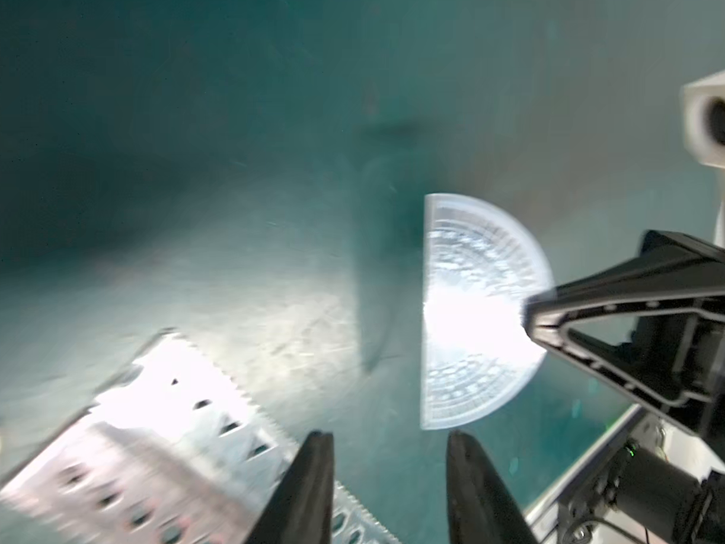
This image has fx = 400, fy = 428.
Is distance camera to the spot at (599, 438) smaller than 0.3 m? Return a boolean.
False
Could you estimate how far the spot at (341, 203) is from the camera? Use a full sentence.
The camera is separated from the spot at (341, 203) by 0.173 m.
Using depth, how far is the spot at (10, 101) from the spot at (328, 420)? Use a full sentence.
In the real scene, the spot at (10, 101) and the spot at (328, 420) are separated by 0.159 m, point to point.
